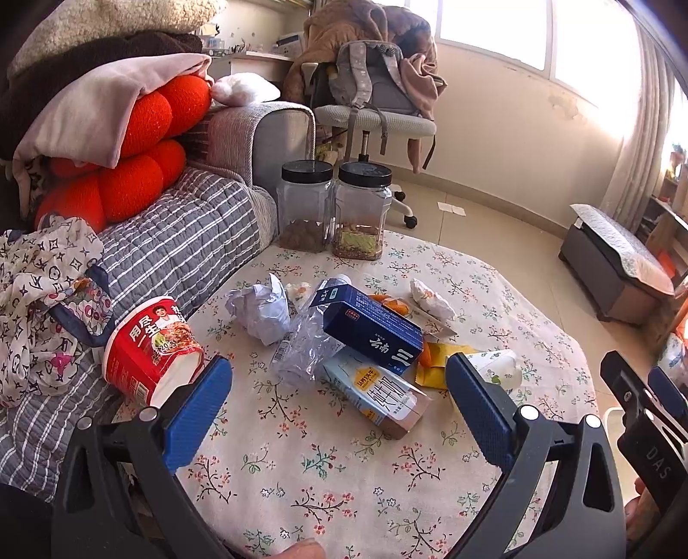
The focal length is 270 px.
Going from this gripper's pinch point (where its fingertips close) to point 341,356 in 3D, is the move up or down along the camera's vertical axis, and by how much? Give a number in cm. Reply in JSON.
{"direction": "down", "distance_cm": 4.5}

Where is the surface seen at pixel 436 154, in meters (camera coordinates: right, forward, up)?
(0.654, 1.545, 0.879)

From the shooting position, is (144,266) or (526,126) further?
(526,126)

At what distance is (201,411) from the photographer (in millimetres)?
78

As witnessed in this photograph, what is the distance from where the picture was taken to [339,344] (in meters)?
0.292

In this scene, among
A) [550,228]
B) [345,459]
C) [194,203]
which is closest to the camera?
[345,459]

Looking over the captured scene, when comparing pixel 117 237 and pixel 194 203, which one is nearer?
pixel 117 237

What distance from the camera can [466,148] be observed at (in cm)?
143.1

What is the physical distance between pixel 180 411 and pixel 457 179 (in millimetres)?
1905

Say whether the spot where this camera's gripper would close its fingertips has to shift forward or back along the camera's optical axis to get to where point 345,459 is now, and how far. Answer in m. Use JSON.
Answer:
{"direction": "forward", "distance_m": 0.095}

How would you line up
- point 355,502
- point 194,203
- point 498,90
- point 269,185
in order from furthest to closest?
point 498,90
point 269,185
point 194,203
point 355,502

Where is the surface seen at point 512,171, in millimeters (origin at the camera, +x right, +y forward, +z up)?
(1153, 1370, 752)

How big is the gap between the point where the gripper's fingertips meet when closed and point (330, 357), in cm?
16.3

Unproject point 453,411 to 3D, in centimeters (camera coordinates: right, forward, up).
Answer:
(13.5, 26.9, -15.0)

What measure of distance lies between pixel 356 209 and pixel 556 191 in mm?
1752

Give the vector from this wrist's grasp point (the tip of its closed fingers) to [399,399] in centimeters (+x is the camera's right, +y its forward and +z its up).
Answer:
(6.1, 11.6, -8.1)

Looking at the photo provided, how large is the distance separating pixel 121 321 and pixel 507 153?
194.9 cm

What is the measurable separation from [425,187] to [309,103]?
0.965m

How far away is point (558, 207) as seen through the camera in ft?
4.323

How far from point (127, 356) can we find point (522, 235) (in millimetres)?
1748

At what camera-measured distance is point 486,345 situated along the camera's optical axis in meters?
0.346

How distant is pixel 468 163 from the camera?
4.874 feet

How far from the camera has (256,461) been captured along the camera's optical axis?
0.696ft

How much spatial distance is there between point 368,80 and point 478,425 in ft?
3.749

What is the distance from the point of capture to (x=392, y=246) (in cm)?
53.1

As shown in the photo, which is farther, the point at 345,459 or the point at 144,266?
the point at 144,266

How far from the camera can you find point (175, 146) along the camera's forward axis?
37.7 cm
